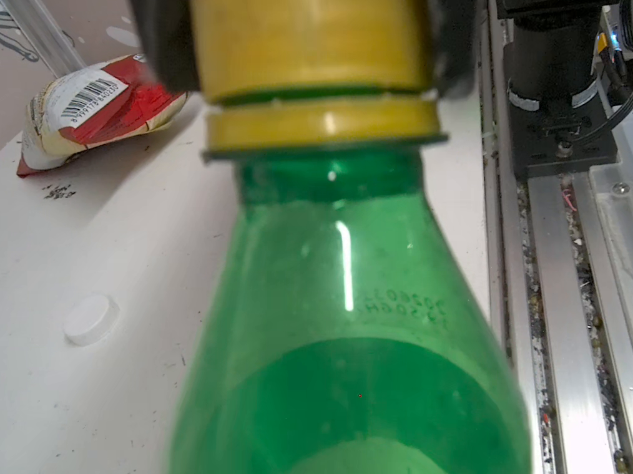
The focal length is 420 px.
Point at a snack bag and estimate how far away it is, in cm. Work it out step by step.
Location: (107, 104)
Edges: (79, 70), (105, 142)
Size in pixels = sqrt((105 - 79)**2 + (142 - 70)**2) = 77 px
Actual size ~ 7.7 cm
Depth = focal length * actual size / size in pixels = 420 * 7.7 / 77 = 42.0 cm
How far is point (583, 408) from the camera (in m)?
0.21
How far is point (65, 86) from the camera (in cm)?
40.9
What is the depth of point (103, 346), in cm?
32.3
